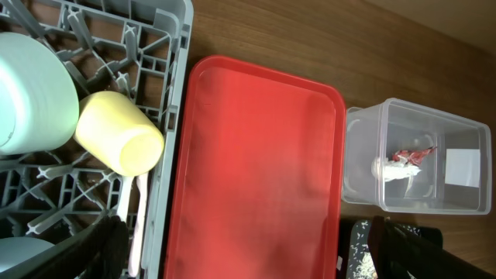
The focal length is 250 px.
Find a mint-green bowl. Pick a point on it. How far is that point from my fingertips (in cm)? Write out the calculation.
Where the fingertips would meet: pixel (246, 229), depth ≈ 9.5 cm
Mint-green bowl: pixel (31, 93), depth ≈ 21.0 cm
Ahead = object depth − fingertip depth = 21.0 − 9.5 = 11.5 cm
Right of the fingertips ≈ -18.3 cm
Down from the fingertips ≈ -7.4 cm
Total distance = √(ahead² + right² + down²) = √(11.5² + (-18.3)² + (-7.4)²) = 22.8 cm
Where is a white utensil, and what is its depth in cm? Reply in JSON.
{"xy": [139, 224], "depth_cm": 31.5}
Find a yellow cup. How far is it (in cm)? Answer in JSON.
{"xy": [120, 135], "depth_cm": 23.3}
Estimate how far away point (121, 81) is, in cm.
27.8
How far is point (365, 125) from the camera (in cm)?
43.9
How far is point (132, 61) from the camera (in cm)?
34.2
